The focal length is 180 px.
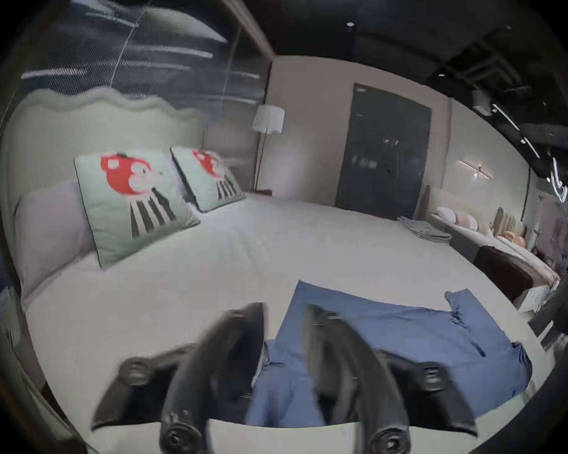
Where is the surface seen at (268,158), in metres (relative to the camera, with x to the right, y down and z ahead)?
(-0.248, -1.120, 2.740)

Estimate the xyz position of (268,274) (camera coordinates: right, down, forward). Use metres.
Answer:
(-0.038, 0.118, 0.426)

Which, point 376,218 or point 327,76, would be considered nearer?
point 376,218

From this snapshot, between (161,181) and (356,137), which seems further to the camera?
(356,137)

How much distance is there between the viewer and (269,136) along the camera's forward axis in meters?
2.625

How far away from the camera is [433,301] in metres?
0.346

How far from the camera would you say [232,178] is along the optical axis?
1.059 meters

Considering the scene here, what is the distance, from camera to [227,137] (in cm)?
173.9

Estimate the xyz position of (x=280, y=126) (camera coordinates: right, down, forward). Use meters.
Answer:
(-0.045, -1.242, 1.972)

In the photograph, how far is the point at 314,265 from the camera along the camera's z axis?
0.487m

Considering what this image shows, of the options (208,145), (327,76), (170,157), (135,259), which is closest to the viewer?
(135,259)

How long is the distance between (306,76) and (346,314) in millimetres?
3249

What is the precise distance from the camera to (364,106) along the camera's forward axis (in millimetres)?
2175

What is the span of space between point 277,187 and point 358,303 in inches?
104.74

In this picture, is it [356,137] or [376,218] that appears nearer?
[376,218]

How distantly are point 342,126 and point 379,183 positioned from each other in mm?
1091

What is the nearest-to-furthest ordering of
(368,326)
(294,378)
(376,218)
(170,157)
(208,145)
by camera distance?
(294,378) < (368,326) < (170,157) < (376,218) < (208,145)

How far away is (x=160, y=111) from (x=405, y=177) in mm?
3194

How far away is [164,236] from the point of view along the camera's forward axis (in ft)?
1.660

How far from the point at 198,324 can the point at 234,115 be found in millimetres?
2145

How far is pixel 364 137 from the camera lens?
7.705 ft

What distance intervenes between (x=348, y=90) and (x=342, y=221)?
2547 millimetres

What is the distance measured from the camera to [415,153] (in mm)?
2203
